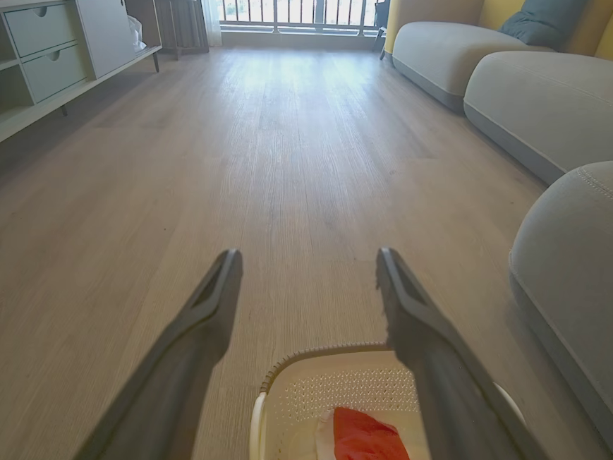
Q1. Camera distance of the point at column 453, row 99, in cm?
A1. Close to 169 cm.

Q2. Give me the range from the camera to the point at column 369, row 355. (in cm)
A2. 48 cm.

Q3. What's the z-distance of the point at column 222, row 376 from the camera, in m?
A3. Around 0.60 m.

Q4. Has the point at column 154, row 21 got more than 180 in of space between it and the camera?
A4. No.

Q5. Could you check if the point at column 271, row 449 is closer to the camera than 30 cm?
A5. No.

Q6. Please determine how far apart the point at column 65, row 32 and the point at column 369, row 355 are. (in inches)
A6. ~64 in

